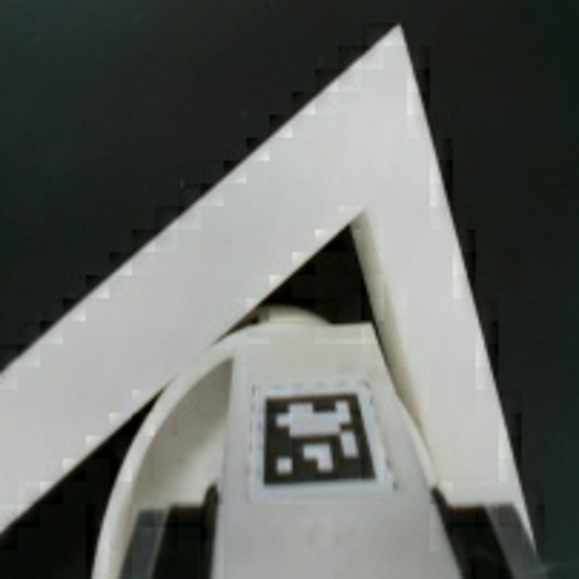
depth to pixel <176, 184>: 143 mm
pixel <104, 41> depth (from camera): 139 mm
camera range to pixel <353, 50>: 144 mm
pixel <245, 15> depth: 141 mm
pixel <488, 385> distance from lens: 122 mm
pixel <176, 184>–pixel <75, 18> distance: 40 mm
